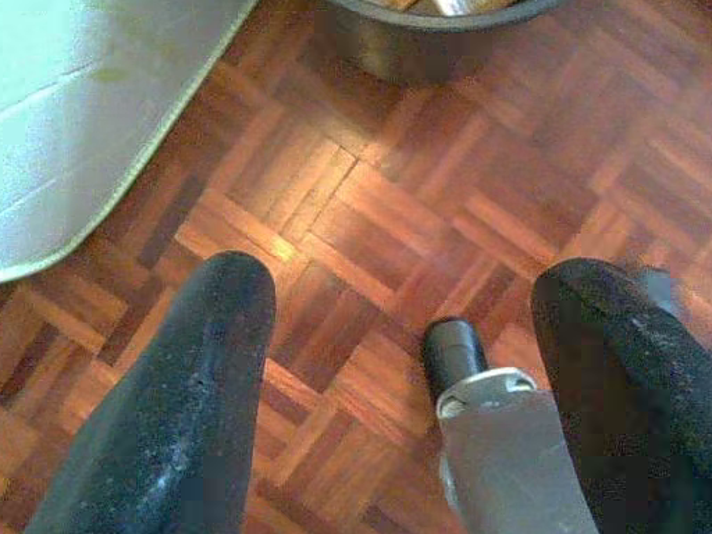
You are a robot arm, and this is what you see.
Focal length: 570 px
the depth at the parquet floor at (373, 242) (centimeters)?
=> about 64.0 cm
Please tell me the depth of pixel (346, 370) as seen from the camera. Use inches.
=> about 25.4 in
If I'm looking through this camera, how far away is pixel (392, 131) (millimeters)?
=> about 635 mm
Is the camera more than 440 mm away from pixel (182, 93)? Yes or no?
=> yes
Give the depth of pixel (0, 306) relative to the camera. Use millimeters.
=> about 653 mm
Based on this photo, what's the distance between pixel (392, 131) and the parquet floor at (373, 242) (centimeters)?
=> about 12.8 cm
